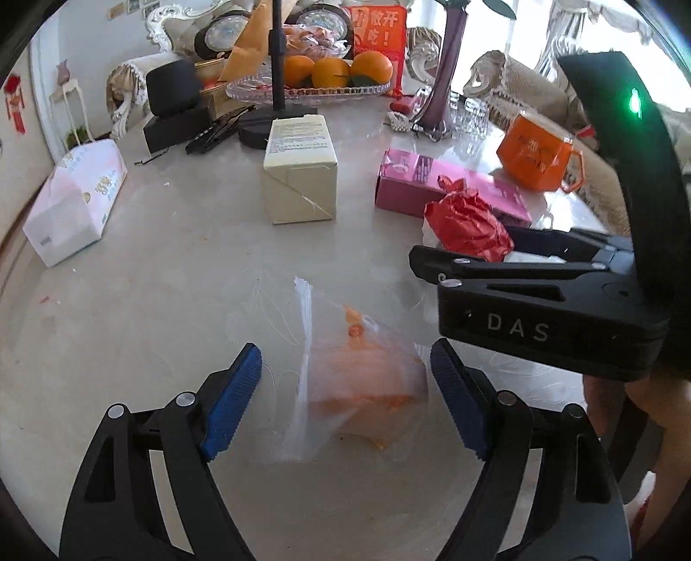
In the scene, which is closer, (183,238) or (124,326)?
(124,326)

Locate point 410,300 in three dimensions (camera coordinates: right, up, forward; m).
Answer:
(0.037, -0.012, 0.145)

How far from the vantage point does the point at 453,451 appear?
9.5 centimetres

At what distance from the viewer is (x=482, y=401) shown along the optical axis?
7.0cm

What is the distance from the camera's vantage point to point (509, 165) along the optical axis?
9.60 inches

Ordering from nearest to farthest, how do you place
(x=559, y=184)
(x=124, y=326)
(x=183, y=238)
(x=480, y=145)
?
(x=124, y=326) → (x=183, y=238) → (x=559, y=184) → (x=480, y=145)

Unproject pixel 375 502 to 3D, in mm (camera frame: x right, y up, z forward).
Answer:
(13, -92, 81)

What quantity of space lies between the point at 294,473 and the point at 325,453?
16mm

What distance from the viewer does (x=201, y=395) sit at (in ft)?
0.239

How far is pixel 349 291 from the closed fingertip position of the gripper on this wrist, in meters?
0.032

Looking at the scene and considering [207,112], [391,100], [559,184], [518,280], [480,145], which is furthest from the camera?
[391,100]

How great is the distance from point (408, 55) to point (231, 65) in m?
0.918

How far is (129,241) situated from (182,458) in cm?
19.3

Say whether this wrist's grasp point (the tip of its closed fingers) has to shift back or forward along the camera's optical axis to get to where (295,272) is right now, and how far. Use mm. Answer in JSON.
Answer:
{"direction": "forward", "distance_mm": 22}

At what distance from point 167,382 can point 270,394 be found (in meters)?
0.056

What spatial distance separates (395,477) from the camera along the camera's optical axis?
8.8 centimetres

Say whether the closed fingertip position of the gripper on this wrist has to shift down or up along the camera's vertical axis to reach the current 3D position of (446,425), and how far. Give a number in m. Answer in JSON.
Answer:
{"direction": "down", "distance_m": 0.033}

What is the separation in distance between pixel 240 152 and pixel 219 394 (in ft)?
0.844

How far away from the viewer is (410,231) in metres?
0.179

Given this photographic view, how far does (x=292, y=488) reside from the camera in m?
0.083

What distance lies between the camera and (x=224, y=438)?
0.222 feet

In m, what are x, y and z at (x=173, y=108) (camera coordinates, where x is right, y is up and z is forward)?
(-0.227, 0.227, 0.242)

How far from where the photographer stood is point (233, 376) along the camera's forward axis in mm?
84

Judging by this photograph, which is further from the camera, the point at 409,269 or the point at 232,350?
the point at 409,269

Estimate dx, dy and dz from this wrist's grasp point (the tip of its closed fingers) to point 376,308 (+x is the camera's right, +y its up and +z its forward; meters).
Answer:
(0.017, 0.020, 0.010)

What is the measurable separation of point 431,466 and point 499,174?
12.14 inches

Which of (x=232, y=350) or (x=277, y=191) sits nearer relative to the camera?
(x=232, y=350)
